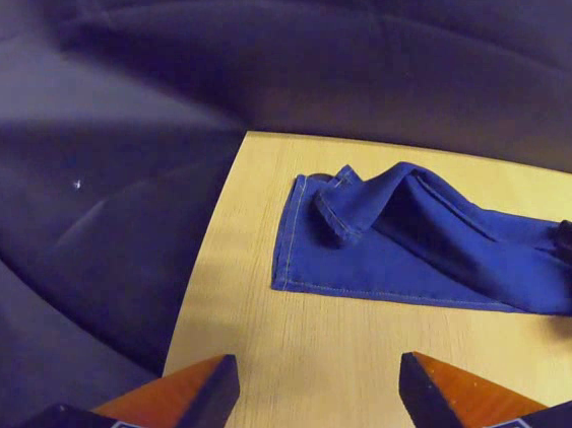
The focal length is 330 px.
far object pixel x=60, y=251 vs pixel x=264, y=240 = pixel x=60, y=251
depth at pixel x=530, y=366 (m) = 0.252
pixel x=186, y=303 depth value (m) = 0.331
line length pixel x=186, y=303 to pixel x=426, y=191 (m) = 0.310
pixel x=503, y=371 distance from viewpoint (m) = 0.254
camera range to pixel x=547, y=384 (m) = 0.228
